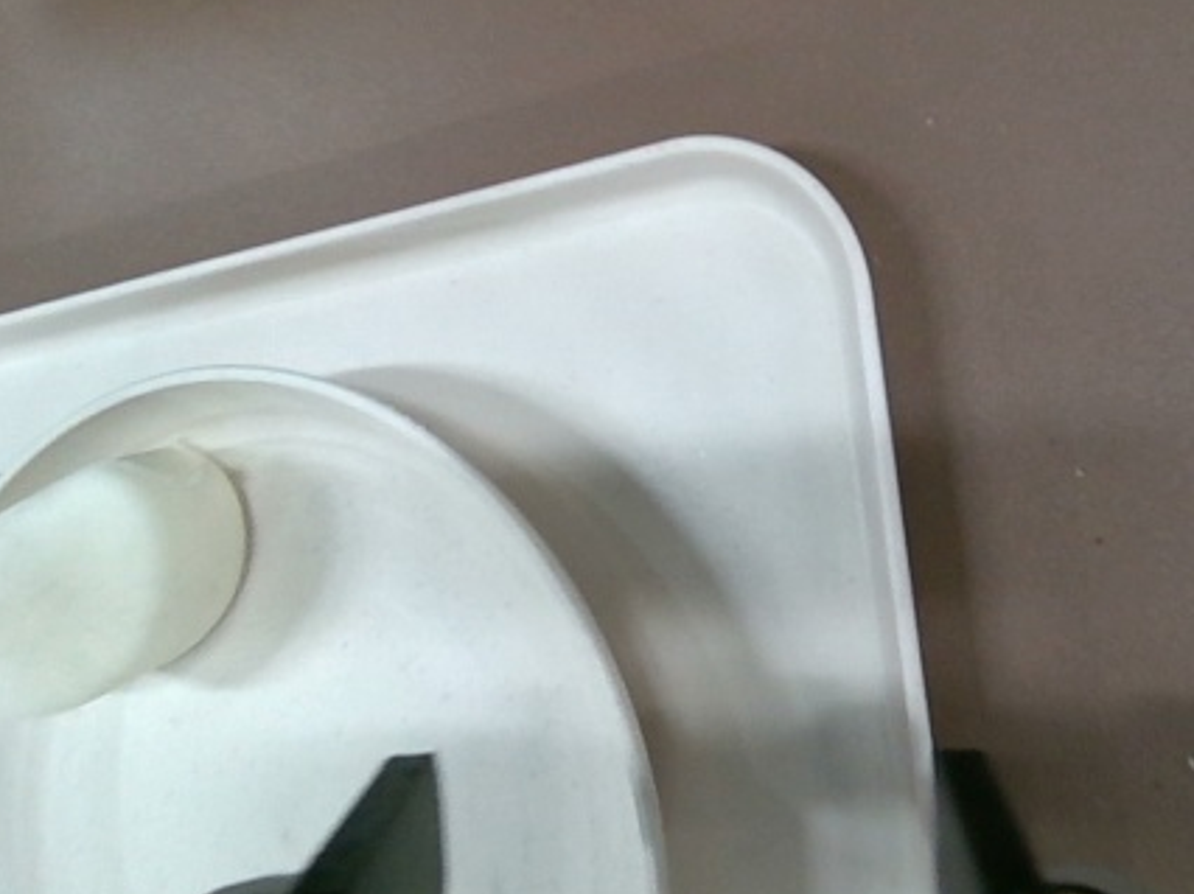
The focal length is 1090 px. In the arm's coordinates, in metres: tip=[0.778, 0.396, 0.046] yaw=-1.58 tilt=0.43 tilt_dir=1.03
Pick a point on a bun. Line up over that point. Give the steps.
Bun: at (79, 578)
Spot straight below the gripper: (770, 741)
Gap right in the image ~ -0.133 m
Gap up in the image ~ 0.030 m
Image right, in the arm's axes = (cos(yaw), sin(yaw)) = (cos(-1.58), sin(-1.58)) = (-0.009, -1.000)
Image up, in the arm's axes = (-sin(yaw), cos(yaw)) = (1.000, -0.009)
Move = gap right * image right + gap up * image up = -0.133 * (-0.009, -1.000) + 0.030 * (1.000, -0.009) = (0.031, 0.133) m
Goal = tip + move = (0.778, 0.396) + (0.031, 0.133) = (0.809, 0.529) m
Distance to move = sqrt(0.031**2 + 0.133**2) = 0.137 m
Already lined up (within 0.02 m)? 0.137 >= 0.02, so no
